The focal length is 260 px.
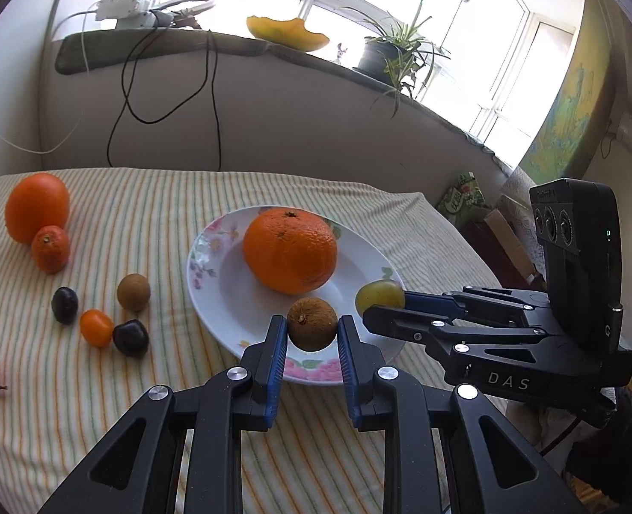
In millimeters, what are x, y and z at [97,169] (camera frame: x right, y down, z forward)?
(-294, -117, 247)

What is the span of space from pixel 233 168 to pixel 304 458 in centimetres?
54.4

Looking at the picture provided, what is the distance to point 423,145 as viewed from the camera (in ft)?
2.168

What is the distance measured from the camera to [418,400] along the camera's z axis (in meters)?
0.065

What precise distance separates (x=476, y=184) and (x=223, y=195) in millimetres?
828

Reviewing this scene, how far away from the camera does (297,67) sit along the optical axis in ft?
1.350

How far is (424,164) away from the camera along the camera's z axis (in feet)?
2.356

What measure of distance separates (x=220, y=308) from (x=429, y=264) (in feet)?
0.971

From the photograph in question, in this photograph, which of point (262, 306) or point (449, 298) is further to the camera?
point (262, 306)

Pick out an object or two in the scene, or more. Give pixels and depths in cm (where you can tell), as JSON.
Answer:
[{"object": "back wall", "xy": [167, 99], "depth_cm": 35.8}, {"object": "small orange fruit", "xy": [96, 333], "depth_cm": 12.2}, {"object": "flowered white plate", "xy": [214, 288], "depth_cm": 18.9}, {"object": "brown kiwi", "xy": [311, 323], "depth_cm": 12.2}, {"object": "big orange", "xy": [289, 250], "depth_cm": 18.7}, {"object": "mandarin", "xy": [50, 248]}]

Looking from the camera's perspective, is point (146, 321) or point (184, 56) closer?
point (146, 321)

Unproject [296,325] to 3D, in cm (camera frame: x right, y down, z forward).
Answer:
(-0.9, 3.3, 12.4)

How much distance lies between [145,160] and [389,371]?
55.2 centimetres

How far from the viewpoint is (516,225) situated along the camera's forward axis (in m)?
0.948

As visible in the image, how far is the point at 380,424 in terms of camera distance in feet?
0.222

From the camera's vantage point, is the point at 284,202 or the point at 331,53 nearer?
the point at 284,202

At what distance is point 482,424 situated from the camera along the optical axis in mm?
54

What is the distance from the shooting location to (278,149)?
1.767 feet
